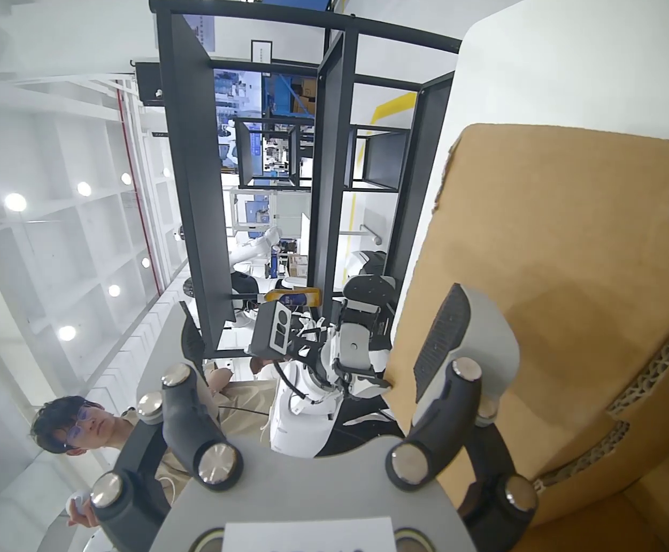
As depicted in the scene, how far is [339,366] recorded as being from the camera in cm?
29.3

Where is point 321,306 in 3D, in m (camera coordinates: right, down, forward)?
(-0.051, 0.112, 0.836)

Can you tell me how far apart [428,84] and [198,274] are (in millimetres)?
895

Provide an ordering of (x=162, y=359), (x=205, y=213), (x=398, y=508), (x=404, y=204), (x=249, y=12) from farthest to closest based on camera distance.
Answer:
(x=404, y=204) → (x=205, y=213) → (x=249, y=12) → (x=162, y=359) → (x=398, y=508)

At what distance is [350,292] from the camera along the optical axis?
0.983ft

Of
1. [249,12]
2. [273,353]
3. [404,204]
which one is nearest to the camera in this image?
[273,353]

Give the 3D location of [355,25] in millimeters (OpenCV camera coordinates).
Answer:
(39, -466, 460)

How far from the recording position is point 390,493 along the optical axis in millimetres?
56

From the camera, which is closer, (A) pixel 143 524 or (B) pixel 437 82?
(A) pixel 143 524

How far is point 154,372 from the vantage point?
0.082m

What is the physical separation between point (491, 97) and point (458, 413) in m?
0.415

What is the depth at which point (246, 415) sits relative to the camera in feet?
2.878

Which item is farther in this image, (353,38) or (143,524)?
(353,38)

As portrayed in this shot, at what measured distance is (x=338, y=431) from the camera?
836 mm

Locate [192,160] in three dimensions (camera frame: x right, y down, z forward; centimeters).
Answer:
(-30.7, -24.2, 53.4)

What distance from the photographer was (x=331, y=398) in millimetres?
407

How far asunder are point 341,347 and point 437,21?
193.4 cm

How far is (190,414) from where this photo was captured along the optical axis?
0.229ft

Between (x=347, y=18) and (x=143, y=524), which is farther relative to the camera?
(x=347, y=18)

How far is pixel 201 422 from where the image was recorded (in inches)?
2.71

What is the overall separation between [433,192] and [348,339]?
0.315m

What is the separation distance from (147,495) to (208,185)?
70.3 centimetres

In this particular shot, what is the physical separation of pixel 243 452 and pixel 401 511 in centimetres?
3.9
